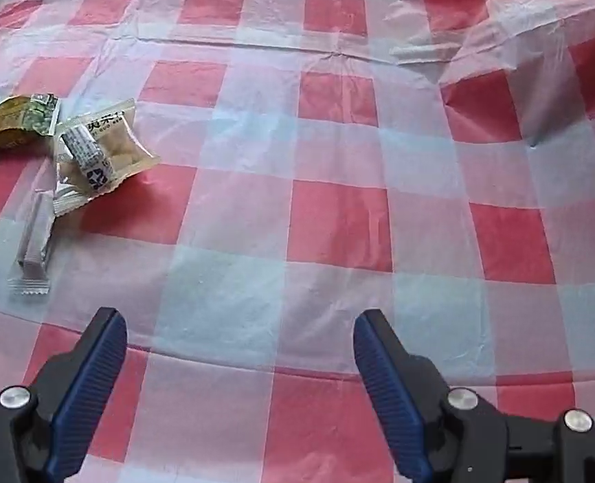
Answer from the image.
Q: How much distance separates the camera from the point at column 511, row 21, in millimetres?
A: 270 mm.
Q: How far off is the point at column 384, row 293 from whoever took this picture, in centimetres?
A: 21.1 cm.
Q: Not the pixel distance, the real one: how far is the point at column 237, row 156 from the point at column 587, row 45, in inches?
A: 10.4 in.
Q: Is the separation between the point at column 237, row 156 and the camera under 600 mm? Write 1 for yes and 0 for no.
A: 1
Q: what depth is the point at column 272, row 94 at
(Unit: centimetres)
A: 28.6 cm.
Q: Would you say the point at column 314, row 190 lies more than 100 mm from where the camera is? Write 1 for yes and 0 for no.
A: 1
